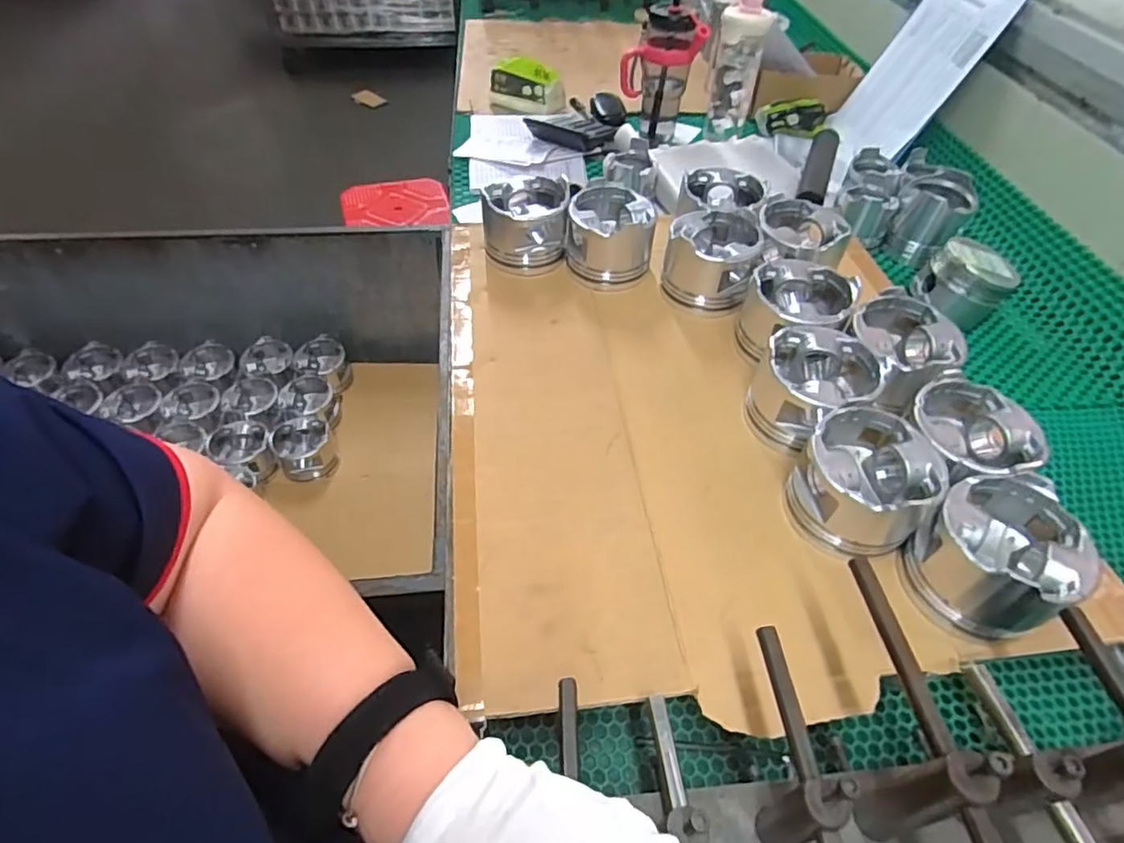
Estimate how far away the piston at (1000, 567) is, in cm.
45.4
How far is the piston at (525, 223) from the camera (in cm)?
74.0
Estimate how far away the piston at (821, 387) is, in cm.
56.4
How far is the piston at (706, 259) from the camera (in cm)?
69.7
